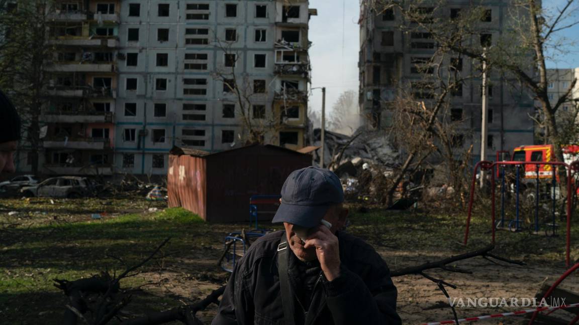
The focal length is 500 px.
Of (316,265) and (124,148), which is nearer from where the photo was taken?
(316,265)

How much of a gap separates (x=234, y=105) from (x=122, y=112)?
34.5 feet

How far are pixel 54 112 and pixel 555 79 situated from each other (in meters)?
42.1

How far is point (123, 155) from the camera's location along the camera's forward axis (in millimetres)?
46875

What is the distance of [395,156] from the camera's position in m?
44.4

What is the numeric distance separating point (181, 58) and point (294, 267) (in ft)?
156

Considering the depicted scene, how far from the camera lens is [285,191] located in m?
2.03

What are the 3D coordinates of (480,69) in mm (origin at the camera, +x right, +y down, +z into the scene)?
(7000, -3403, 18484)

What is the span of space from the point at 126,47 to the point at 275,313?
161ft

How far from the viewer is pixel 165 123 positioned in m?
46.9

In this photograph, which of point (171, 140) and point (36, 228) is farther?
point (171, 140)

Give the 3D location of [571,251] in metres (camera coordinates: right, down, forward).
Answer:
(6.23, 1.97, 11.11)

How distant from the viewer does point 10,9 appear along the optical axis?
22484 millimetres

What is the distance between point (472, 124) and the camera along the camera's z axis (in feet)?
162

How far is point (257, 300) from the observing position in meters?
2.10

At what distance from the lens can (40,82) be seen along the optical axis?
115ft

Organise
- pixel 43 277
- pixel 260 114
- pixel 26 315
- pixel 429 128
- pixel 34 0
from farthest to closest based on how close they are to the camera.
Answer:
pixel 260 114 → pixel 34 0 → pixel 429 128 → pixel 43 277 → pixel 26 315

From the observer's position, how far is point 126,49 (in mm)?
47375

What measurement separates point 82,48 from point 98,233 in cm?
3827

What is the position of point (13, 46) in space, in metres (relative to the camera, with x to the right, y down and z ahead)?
(-11.46, -4.81, 20.91)

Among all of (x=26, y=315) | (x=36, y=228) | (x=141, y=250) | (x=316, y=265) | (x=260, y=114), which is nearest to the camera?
(x=316, y=265)

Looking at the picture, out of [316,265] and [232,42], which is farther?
[232,42]

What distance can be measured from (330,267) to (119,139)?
157 ft
